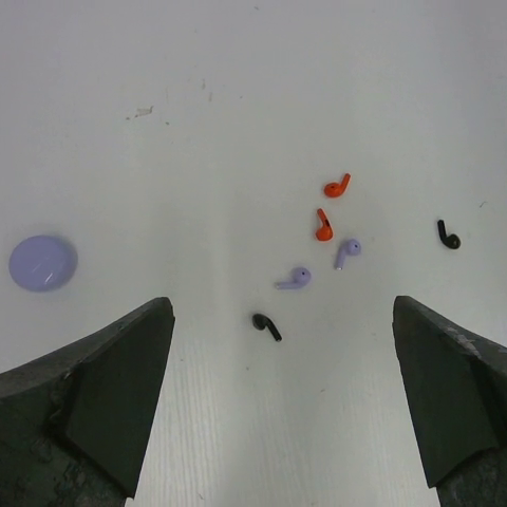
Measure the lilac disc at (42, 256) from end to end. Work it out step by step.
Real span ~ 4.7 cm
Edge pixels: (42, 236), (42, 290)
Apparent span = 290 - 236 = 54 px
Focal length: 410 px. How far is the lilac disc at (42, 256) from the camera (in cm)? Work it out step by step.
Depth = focal length * real span / apparent span = 410 * 4.7 / 54 = 35.7 cm
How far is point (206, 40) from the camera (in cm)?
43.2
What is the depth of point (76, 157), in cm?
38.9
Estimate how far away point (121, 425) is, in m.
0.103
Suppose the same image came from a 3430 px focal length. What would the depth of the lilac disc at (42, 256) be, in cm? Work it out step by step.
Depth = focal length * real span / apparent span = 3430 * 4.7 / 54 = 298.5 cm
